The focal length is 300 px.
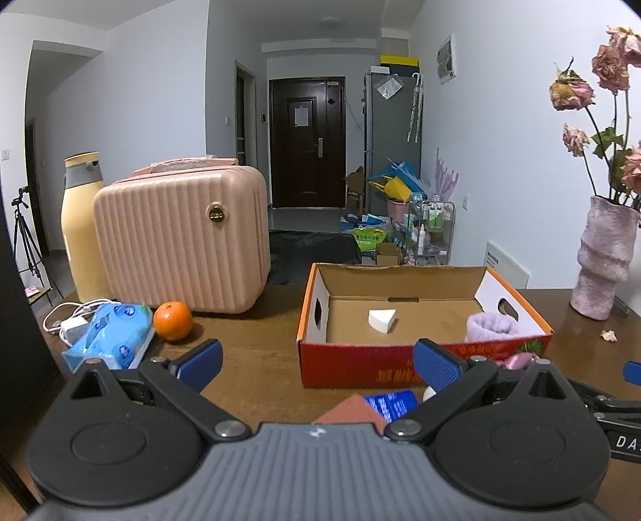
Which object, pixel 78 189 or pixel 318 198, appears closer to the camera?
pixel 78 189

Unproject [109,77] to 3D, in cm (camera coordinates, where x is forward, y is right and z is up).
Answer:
(208.8, -221.4, 200.1)

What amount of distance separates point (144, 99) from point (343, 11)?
7.918 feet

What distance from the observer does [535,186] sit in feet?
3.080

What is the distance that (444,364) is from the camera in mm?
108

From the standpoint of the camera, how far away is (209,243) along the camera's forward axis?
0.425 meters

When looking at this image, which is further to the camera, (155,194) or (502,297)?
(502,297)

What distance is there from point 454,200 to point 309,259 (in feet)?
4.087

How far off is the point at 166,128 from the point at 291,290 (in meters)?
2.601

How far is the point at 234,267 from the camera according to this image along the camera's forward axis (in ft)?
1.440

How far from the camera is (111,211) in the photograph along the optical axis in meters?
0.409

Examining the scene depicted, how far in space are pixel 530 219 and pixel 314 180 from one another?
3.986 metres

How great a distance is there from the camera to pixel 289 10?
2.493m

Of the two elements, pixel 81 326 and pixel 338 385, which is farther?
pixel 81 326

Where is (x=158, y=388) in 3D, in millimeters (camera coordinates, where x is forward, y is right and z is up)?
(73, -47, -35)

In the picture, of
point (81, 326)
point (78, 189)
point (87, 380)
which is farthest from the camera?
point (78, 189)

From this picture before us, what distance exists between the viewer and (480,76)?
1.248 meters

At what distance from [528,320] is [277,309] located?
16.04 inches

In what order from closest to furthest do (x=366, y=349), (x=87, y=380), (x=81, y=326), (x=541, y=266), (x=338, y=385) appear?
(x=87, y=380), (x=366, y=349), (x=338, y=385), (x=81, y=326), (x=541, y=266)

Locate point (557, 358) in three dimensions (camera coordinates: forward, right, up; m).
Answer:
(0.341, 0.372, -0.141)

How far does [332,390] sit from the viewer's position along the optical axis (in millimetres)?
337

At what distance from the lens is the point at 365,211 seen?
10.071ft

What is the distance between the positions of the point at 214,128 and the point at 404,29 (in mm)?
2504
